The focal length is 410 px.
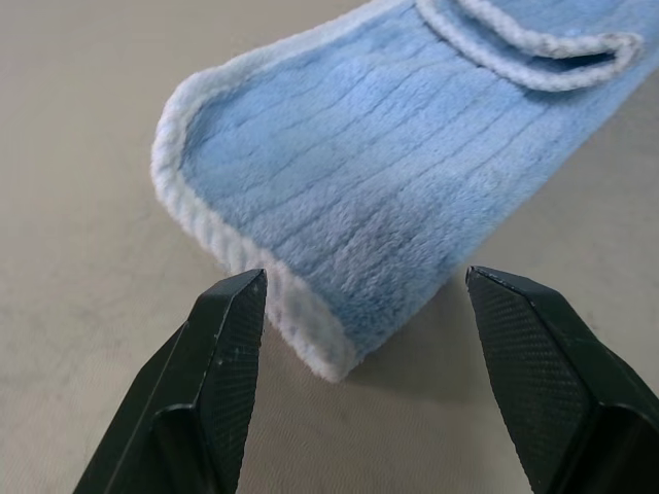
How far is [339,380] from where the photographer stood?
10.5 centimetres

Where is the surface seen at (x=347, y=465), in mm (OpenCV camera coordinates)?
(5, 56, 103)

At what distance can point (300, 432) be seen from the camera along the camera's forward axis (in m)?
0.106

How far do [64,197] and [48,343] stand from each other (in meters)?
0.052

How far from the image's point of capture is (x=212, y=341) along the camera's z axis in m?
0.067

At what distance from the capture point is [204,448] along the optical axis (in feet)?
0.201

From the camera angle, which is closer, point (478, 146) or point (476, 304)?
point (476, 304)

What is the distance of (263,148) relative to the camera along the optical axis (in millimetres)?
133

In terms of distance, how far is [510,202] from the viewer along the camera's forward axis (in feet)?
0.429

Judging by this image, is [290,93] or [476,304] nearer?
[476,304]

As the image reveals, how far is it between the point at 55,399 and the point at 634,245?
190 mm

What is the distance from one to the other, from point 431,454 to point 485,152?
9.7 centimetres

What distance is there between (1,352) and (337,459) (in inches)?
4.00

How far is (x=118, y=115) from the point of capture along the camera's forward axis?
0.155 meters

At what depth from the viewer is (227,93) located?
13.9 centimetres

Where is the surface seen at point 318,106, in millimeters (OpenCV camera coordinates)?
(-4, -51, 145)

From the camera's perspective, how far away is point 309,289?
0.109m

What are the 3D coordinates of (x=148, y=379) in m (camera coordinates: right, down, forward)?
(-0.028, 0.020, 0.062)

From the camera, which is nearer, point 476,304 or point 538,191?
point 476,304

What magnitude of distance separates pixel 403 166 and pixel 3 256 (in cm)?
13.3

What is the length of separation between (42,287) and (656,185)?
0.219 metres
